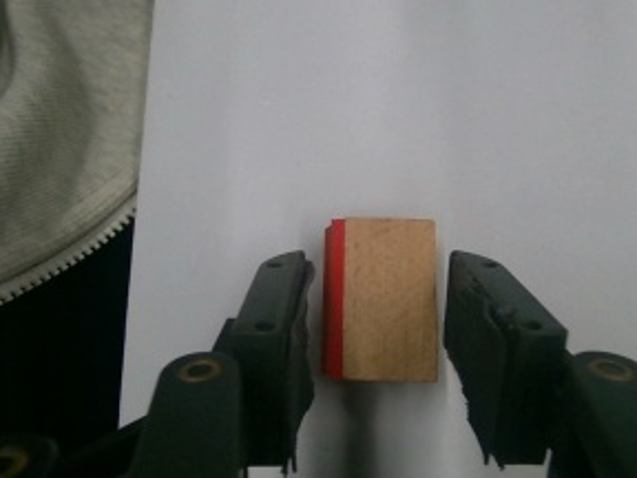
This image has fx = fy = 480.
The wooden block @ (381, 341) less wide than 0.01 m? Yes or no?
No

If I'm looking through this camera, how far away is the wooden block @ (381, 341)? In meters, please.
0.103 m

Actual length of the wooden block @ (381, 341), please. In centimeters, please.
3.4 cm

